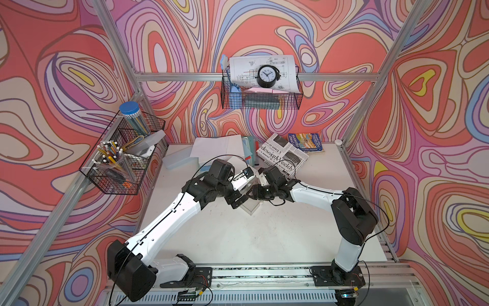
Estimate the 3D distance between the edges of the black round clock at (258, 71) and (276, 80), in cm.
9.0
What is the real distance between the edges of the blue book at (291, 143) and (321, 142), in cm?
18.2
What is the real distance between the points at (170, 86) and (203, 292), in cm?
95.3
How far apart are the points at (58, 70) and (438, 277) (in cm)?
141.4
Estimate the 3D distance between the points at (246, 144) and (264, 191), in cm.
43.9
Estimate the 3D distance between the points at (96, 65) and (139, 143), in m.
0.317
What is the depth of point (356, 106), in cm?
106.8
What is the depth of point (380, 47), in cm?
82.6
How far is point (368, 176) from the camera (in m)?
1.031
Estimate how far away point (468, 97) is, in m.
0.562
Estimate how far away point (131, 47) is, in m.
0.823
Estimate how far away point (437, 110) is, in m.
0.650
